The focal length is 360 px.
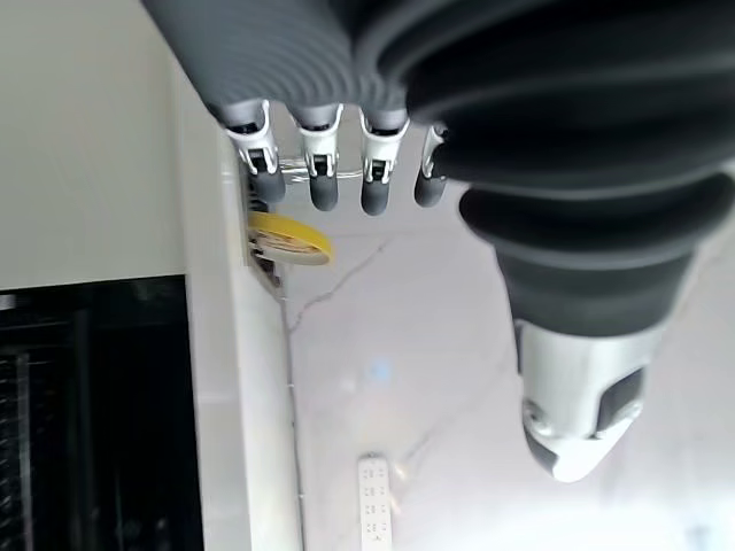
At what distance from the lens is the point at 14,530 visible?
1.149 ft

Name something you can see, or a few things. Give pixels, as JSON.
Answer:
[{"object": "yellow plate", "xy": [288, 238]}]

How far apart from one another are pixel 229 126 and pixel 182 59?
0.030 metres

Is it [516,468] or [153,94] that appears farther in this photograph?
[516,468]

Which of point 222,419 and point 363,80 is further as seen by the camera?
point 222,419

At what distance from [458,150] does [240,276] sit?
0.378 meters

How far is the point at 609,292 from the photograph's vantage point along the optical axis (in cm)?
11.6

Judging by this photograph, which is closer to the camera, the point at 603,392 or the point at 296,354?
the point at 603,392

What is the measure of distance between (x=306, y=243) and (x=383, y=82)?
48.8 cm

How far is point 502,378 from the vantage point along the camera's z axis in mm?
944

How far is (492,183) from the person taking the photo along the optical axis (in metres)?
0.067

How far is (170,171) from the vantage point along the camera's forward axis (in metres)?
0.391

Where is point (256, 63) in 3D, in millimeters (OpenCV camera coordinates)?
(-22, -44, 67)

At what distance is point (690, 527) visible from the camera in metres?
0.905

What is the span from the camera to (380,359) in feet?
3.013

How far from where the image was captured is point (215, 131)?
36.4cm

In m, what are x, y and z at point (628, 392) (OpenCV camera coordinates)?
(0.119, 0.045, 0.171)
